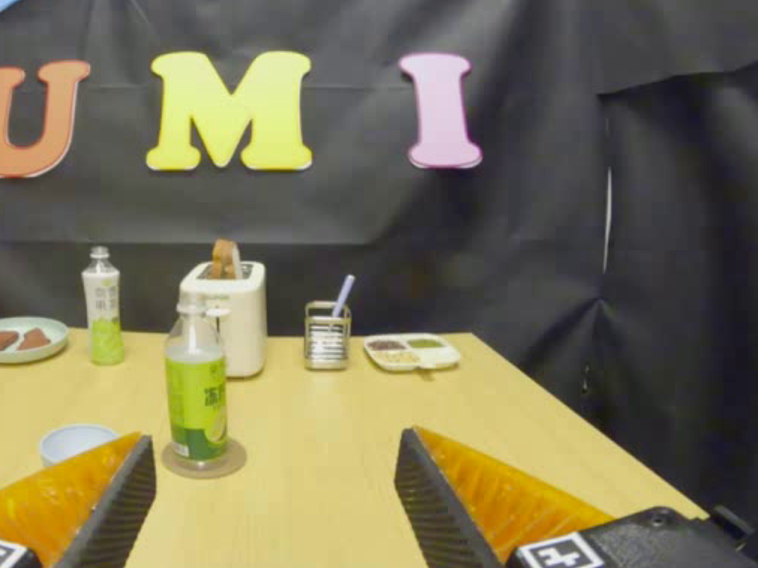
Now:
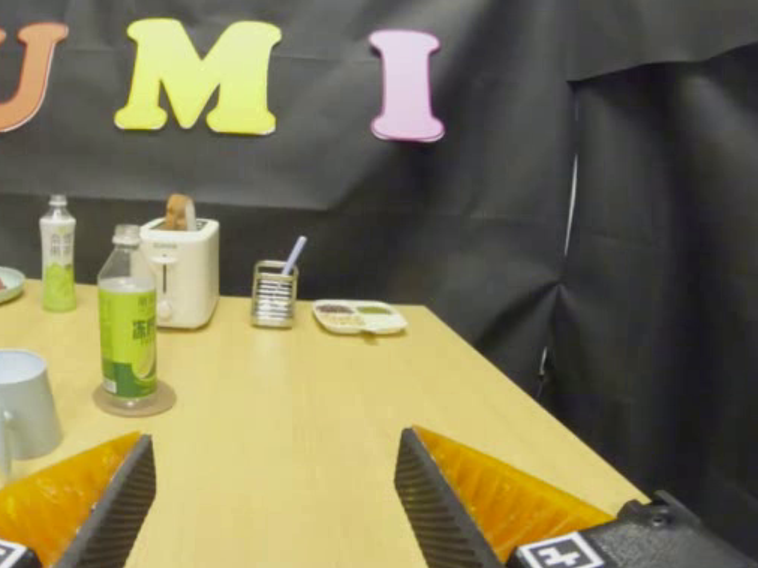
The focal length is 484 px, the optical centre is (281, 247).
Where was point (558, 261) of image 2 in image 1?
[597, 278]
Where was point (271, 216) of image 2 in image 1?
[315, 252]
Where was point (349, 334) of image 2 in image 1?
[404, 372]
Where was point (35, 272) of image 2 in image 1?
[78, 323]
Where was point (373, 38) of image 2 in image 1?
[404, 62]
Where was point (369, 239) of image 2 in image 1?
[412, 269]
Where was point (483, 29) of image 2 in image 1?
[510, 46]
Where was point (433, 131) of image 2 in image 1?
[471, 156]
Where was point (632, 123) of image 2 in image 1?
[663, 135]
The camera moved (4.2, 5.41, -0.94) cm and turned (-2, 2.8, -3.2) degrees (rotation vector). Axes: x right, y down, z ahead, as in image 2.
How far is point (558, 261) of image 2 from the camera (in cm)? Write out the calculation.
Match in image 1: (597, 278)
Lens distortion: too large to triangulate
Depth ~ 104.4 cm
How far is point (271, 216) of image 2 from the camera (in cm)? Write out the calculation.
Match in image 1: (315, 252)
Lens distortion: small
With the camera's turn undone = (315, 252) rotated by (2, -2.8, 3.2) degrees = (291, 236)
Shift in x = 291 - 271 = 20 px
Pixels from centre = 291 - 281 = 10 px
Depth = (focal length * move right - pixels from centre * move ahead) / shift = (484 * 4.2 - 10 * (-0.94)) / 20 = (2032.8 - (-9.4)) / 20 = 2042.2 / 20 = 102.1 cm
